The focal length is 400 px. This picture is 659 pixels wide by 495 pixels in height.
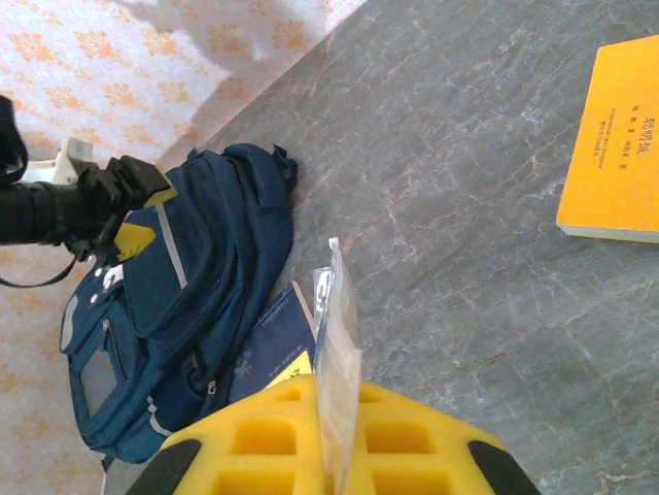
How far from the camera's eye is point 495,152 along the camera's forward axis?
342 millimetres

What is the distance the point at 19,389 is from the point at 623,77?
36.14 inches

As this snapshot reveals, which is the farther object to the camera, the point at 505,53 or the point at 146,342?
the point at 146,342

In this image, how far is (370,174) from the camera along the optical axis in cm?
43.7

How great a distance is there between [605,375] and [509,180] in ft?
0.515

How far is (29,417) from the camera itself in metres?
0.680

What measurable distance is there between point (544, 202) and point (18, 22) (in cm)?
70.0

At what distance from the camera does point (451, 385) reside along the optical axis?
310mm

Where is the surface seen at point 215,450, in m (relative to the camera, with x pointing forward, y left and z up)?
(0.061, 0.018, -0.031)

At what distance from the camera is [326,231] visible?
45.7 cm

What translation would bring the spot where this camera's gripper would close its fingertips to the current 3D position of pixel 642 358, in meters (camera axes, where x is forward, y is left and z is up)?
(0.143, -0.183, -0.033)

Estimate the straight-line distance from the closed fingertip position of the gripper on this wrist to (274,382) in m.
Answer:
0.357

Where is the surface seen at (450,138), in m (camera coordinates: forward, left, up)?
(0.378, -0.110, 0.099)

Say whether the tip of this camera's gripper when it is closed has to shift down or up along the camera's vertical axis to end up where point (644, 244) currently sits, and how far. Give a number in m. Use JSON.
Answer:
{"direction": "up", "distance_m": 0.035}

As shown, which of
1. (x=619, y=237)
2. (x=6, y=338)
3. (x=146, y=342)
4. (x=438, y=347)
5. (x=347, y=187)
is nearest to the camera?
(x=619, y=237)

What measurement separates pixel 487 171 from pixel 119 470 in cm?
68.7

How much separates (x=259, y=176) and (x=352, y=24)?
10.00 inches

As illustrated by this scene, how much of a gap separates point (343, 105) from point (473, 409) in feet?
1.227

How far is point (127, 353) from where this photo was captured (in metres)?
0.502

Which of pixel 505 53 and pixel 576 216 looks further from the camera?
pixel 505 53

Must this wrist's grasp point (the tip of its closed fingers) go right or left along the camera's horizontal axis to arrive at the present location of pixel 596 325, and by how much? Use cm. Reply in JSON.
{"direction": "right", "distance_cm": 16.9}

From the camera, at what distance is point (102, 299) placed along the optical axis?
1.864 feet

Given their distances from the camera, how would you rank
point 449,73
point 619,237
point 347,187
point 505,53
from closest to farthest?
point 619,237 < point 505,53 < point 449,73 < point 347,187

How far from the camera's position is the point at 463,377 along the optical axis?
30.5cm

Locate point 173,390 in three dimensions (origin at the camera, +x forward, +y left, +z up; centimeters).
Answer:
(49.5, 19.8, -18.1)

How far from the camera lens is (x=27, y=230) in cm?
34.7

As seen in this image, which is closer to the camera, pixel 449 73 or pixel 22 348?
pixel 449 73
